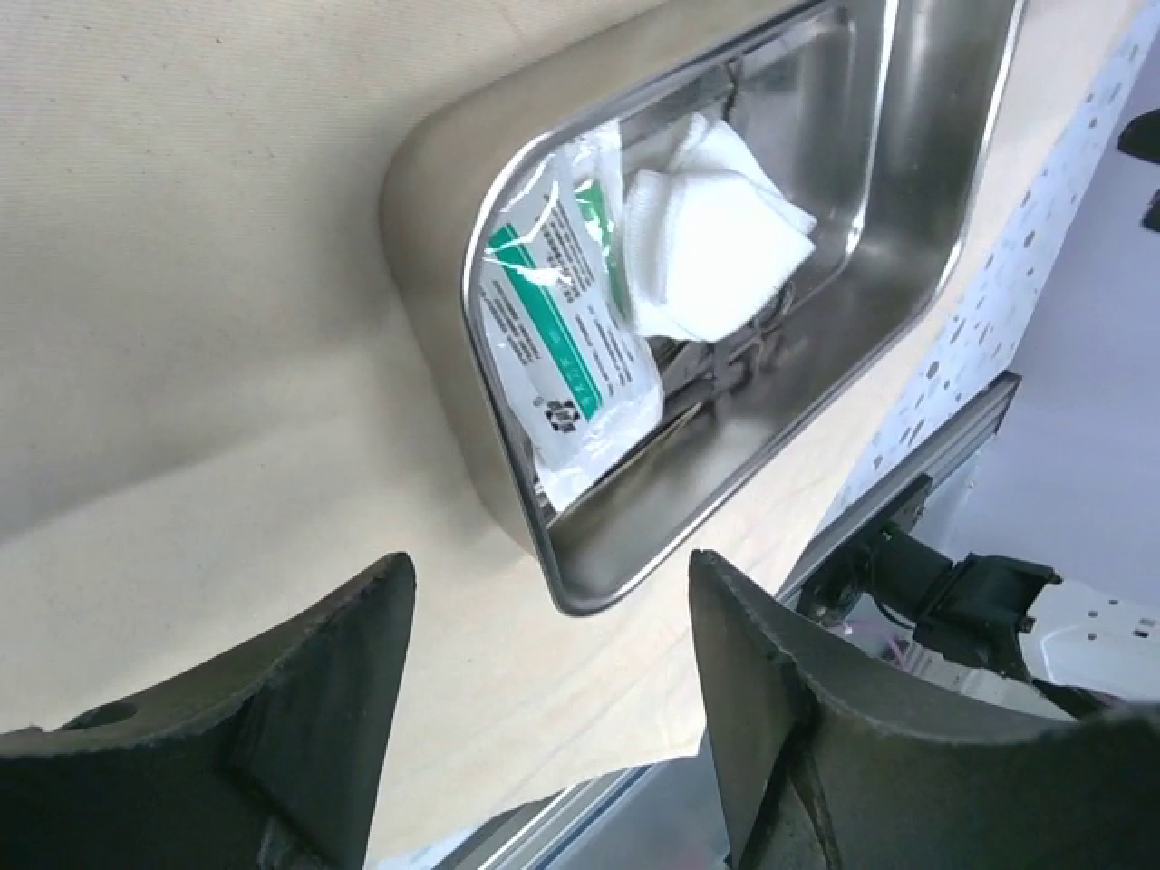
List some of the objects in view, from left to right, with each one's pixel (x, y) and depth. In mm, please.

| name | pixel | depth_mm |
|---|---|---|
| clear plastic packet | [584, 388] | 214 |
| stainless steel tray | [876, 118] | 288 |

